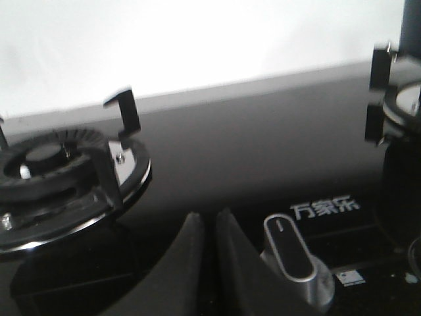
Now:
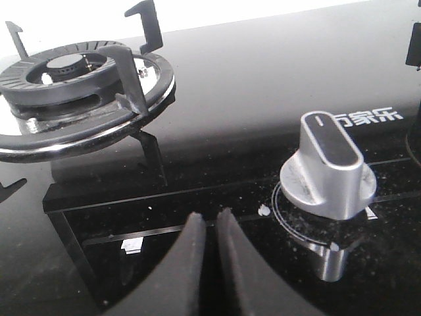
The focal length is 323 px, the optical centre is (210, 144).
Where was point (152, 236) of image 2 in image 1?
out of view
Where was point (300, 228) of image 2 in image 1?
out of view
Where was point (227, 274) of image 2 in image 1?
on the gripper
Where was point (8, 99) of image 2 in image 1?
out of view
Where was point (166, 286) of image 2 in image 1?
on the gripper
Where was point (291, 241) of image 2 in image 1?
out of view
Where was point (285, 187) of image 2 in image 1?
hidden
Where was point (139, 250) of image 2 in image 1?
out of view
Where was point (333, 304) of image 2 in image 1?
out of view
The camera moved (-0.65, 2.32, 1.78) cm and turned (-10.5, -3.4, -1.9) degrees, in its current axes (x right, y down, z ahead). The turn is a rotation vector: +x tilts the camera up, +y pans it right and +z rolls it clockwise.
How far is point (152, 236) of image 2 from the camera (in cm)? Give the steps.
In image 1: out of view, so can't triangulate
Estimated depth: about 16.7 cm
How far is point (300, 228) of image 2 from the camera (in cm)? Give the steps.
In image 1: out of view, so can't triangulate
Estimated depth: about 15.2 cm
